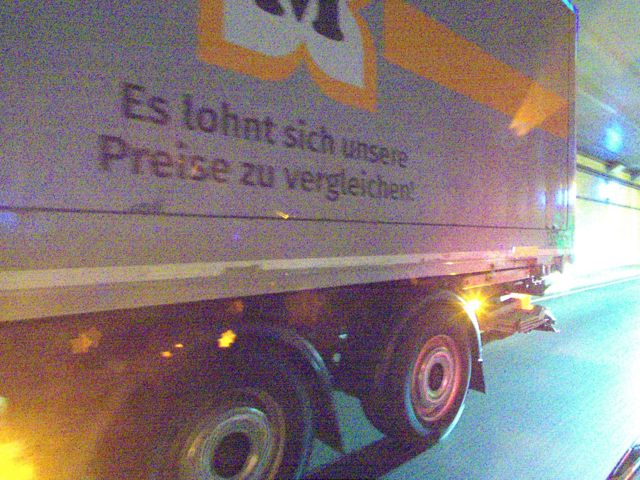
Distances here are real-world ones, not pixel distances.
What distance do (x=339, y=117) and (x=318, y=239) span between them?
610 mm

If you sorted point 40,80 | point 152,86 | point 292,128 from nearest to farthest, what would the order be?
point 40,80
point 152,86
point 292,128

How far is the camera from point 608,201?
53.9 feet

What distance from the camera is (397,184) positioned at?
234 centimetres

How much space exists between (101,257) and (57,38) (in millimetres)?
684

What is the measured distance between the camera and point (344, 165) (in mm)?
2073

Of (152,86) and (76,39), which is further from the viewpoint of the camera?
(152,86)

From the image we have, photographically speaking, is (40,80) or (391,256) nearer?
(40,80)

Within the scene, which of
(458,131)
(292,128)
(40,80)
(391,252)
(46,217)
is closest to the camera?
(40,80)

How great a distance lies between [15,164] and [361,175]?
59.7 inches

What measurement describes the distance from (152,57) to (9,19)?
40cm

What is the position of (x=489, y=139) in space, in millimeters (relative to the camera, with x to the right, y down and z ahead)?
(1364, -779, 3129)

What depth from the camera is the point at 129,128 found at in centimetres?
137

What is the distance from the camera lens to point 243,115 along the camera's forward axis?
66.8 inches

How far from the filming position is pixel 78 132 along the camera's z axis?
132 cm

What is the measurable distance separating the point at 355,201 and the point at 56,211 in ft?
4.47

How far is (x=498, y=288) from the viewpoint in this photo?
14.3 feet

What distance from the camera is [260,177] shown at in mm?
1840

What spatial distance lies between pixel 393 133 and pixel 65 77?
1.69 metres

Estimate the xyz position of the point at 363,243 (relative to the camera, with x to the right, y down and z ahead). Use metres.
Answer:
(0.25, 0.02, 2.25)

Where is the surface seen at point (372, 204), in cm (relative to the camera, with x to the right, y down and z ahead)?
(31, -20, 232)

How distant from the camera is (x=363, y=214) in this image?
225 centimetres

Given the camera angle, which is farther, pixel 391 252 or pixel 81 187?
pixel 391 252
